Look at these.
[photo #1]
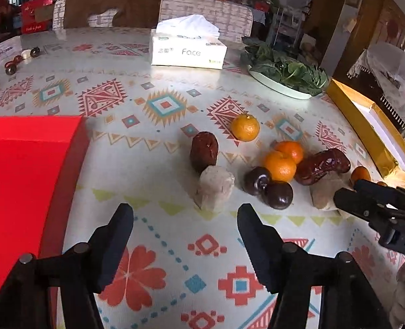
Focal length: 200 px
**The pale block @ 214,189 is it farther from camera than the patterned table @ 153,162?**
no

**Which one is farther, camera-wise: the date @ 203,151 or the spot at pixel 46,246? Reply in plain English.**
Farther: the date @ 203,151

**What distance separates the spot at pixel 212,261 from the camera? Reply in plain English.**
I'd estimate 0.145 meters.

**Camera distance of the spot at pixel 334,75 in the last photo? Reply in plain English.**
Roughly 2.219 meters.

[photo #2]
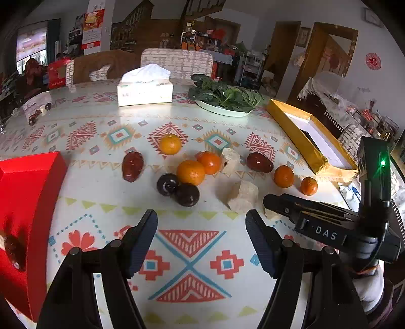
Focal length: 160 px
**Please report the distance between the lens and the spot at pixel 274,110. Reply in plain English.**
Roughly 0.434 meters from the viewpoint.

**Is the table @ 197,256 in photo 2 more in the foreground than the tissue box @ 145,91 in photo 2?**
yes

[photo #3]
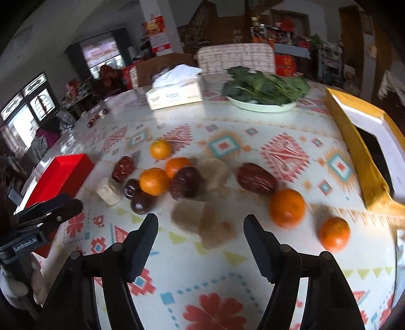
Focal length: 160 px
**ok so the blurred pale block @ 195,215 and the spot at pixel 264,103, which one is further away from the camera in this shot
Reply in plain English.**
The spot at pixel 264,103, by depth.

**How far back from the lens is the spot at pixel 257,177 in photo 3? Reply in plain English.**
0.149 meters or so.

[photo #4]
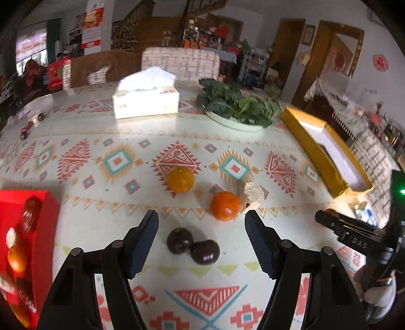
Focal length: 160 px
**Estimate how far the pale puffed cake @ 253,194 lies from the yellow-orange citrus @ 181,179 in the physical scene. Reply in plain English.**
I get 0.091 meters.

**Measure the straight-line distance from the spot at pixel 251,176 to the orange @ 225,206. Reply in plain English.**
I get 0.098 meters.

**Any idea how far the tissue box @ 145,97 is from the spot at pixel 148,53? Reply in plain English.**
It's about 0.564 meters.

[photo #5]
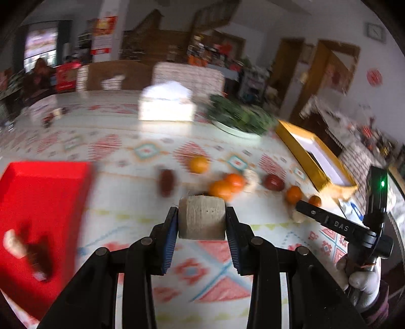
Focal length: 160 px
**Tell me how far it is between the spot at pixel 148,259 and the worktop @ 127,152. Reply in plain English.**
They're about 0.251 meters apart.

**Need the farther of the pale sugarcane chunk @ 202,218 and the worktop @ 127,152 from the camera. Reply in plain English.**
The worktop is further.

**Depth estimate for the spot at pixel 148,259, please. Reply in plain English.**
Approximately 0.067 meters.

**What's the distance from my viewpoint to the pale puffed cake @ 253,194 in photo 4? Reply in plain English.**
It's 0.186 meters away.

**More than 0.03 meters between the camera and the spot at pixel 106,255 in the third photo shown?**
yes

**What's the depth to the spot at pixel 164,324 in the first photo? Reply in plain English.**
Approximately 0.106 meters.

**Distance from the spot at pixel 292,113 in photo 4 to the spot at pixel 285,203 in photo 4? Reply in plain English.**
Best guess: 0.352 meters.

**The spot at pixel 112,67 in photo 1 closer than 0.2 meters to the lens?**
no

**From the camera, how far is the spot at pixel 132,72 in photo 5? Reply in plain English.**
It's 0.687 meters away.

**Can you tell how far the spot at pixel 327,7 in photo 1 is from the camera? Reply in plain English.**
It's 2.140 meters away.

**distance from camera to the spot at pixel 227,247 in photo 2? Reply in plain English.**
It's roughly 0.158 meters from the lens.

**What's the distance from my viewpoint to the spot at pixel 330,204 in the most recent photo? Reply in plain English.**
Maybe 0.286 meters.

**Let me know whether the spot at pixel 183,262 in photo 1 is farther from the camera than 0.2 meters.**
no

